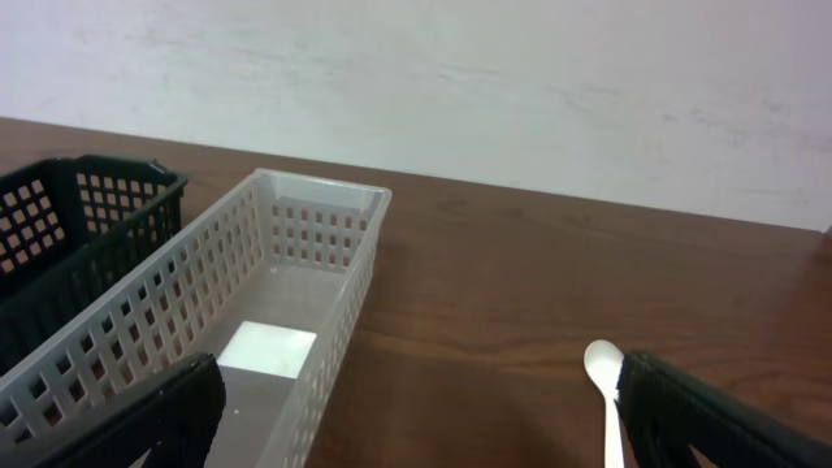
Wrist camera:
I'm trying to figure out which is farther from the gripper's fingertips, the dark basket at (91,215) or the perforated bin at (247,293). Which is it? dark basket
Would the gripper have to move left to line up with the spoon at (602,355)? Nope
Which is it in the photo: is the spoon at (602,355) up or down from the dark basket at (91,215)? down
